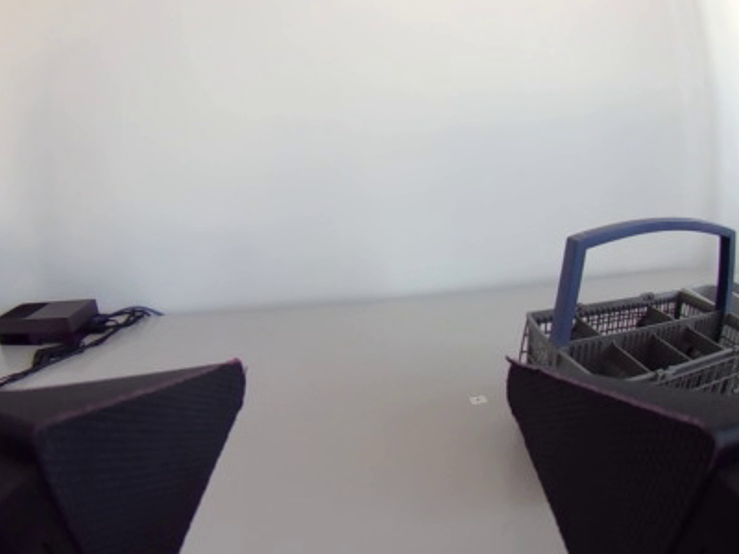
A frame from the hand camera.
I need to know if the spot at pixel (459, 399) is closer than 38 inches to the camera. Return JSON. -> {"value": true}
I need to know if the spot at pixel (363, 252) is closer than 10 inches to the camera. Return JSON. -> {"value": false}
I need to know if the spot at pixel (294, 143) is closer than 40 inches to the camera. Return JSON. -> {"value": true}
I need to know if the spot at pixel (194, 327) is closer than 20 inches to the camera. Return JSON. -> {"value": false}
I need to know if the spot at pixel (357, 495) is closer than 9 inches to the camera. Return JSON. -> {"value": false}
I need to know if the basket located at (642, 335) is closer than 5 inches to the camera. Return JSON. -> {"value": false}
